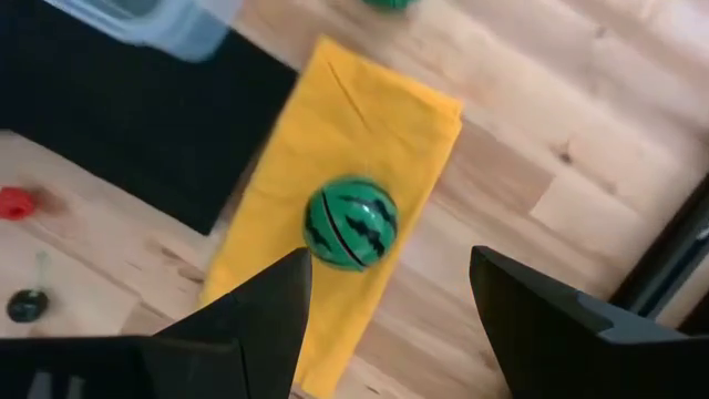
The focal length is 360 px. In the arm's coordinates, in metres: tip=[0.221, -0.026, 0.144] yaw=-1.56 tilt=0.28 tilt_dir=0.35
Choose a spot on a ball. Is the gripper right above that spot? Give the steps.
Ball: pixel (351, 223)
Where the gripper would land: (396, 210)
Offset right in the image ≈ -0.026 m
Offset up in the image ≈ -0.006 m
Image right, in the arm's axes = (cos(yaw), sin(yaw)) = (cos(-1.56), sin(-1.56)) = (0.011, -1.000)
Image up, in the arm's axes = (-sin(yaw), cos(yaw)) = (1.000, 0.011)
Move = offset right * image right + offset up * image up = -0.026 * (0.011, -1.000) + (-0.006) * (1.000, 0.011) = (-0.006, 0.026) m
New position = tip + move = (0.221, -0.026) + (-0.006, 0.026) = (0.215, 0.000) m
Distance to move = sqrt((-0.006)^2 + 0.026^2) = 0.027 m
Lined up (within 0.02 m)? 0.027 >= 0.02, so no
